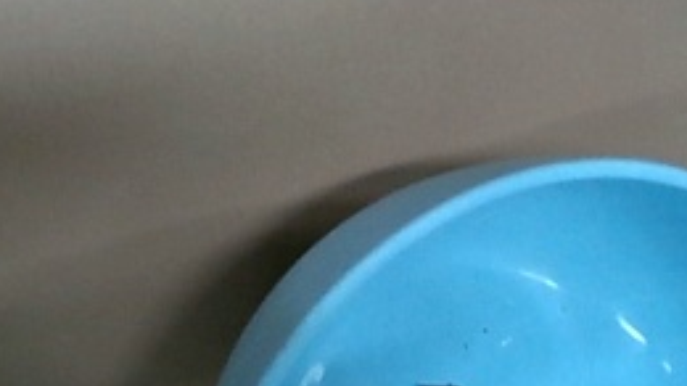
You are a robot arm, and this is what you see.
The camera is 19.6 cm above the work surface.
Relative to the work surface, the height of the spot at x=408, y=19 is 0.0 cm.
